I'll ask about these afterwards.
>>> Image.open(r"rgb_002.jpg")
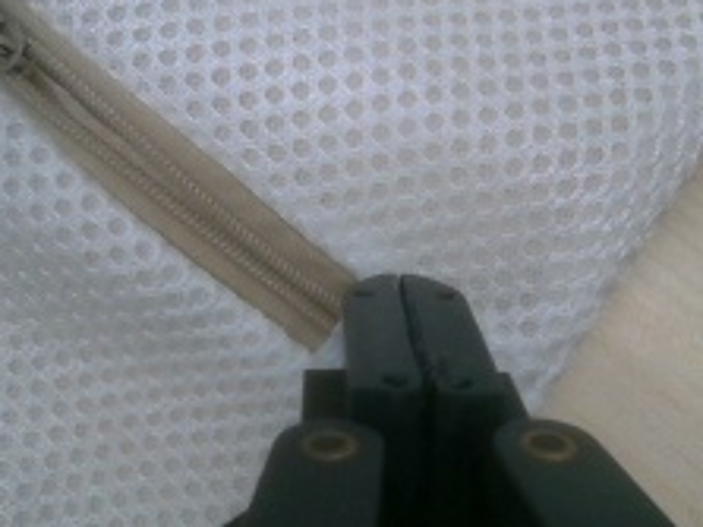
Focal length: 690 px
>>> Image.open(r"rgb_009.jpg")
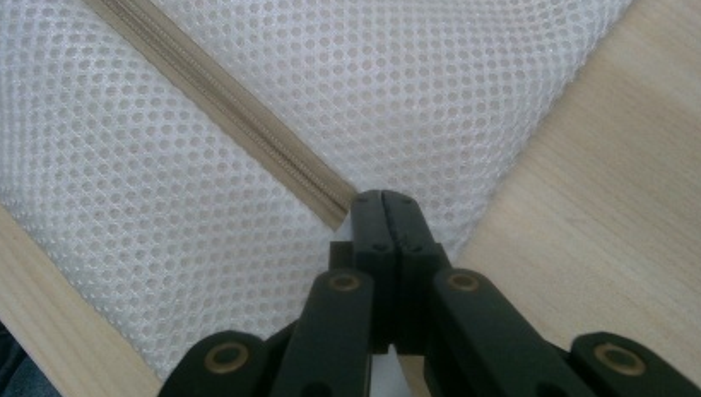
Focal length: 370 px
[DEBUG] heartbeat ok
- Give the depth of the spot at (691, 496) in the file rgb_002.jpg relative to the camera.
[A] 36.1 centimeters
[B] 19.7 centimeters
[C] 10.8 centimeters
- C
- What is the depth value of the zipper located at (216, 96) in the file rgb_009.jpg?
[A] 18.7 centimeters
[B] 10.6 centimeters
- B
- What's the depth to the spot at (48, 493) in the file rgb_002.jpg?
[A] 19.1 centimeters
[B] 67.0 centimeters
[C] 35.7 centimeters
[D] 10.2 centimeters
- D
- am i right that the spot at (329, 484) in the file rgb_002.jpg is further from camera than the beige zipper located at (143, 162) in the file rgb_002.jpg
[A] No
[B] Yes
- A
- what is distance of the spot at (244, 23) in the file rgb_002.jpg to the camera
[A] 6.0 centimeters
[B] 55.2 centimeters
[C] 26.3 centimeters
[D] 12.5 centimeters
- D
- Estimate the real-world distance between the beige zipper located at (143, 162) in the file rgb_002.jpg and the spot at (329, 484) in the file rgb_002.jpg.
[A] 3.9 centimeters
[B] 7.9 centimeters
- B
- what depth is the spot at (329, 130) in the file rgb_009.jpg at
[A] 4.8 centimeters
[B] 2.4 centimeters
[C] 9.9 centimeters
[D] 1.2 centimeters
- C
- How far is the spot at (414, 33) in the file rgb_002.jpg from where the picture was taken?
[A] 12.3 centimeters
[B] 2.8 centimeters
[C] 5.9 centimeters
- A
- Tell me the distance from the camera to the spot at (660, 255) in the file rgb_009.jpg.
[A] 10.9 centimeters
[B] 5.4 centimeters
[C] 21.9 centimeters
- A
